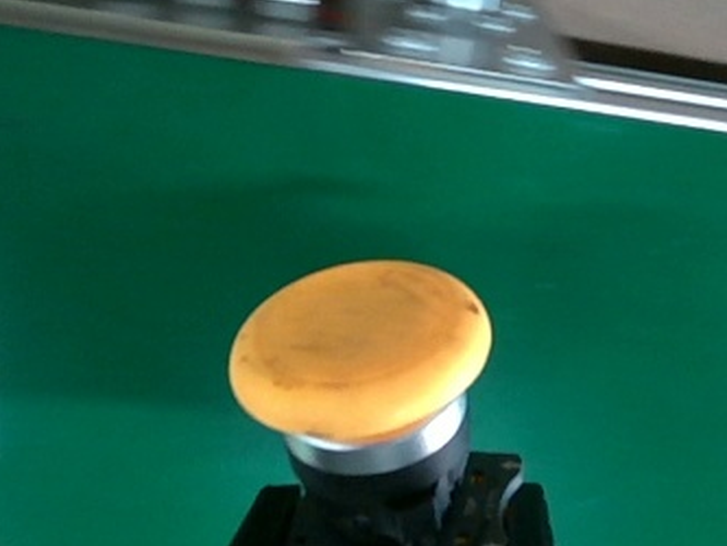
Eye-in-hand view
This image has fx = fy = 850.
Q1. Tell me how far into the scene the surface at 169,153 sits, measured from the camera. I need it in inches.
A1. 6.7 inches, roughly.

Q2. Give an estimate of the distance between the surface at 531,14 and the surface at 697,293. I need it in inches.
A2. Looks like 3.0 inches.

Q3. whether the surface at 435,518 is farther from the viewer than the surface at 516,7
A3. nope

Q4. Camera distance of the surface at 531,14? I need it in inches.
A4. The camera is 7.7 inches from the surface at 531,14.

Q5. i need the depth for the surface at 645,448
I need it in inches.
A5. The surface at 645,448 sits about 8.7 inches away.

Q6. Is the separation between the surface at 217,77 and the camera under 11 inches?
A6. yep

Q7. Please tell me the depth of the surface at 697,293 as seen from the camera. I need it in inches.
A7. That's 7.6 inches.

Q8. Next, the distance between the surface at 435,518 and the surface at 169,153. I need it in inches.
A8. 3.4 inches or so.

